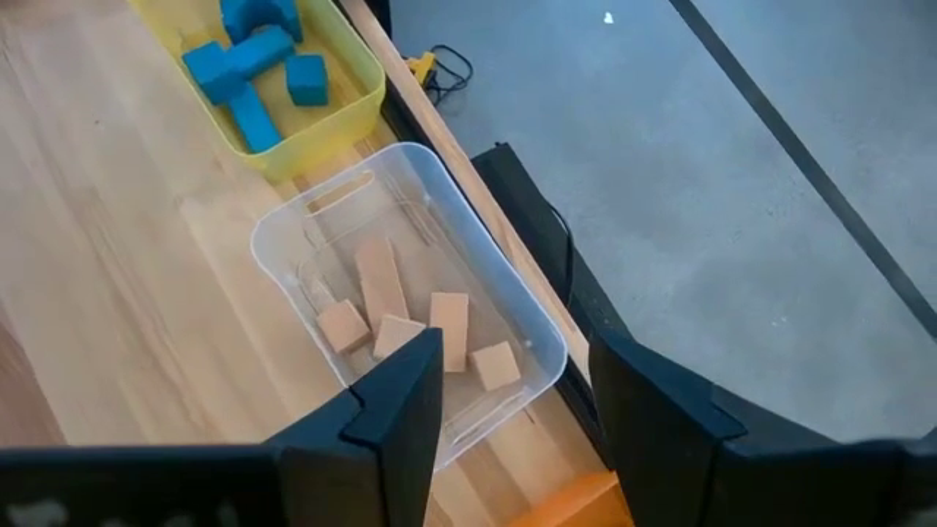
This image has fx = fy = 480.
[request] Would tapping the yellow bin seen at <319, 131> from the right move it closer to the middle of the image?
[reply] No
[request] If one arm comes in from the left edge of the photo and another from the right, which arm is nearer to the yellow bin seen at <319, 131>, left or right?
[reply] Left
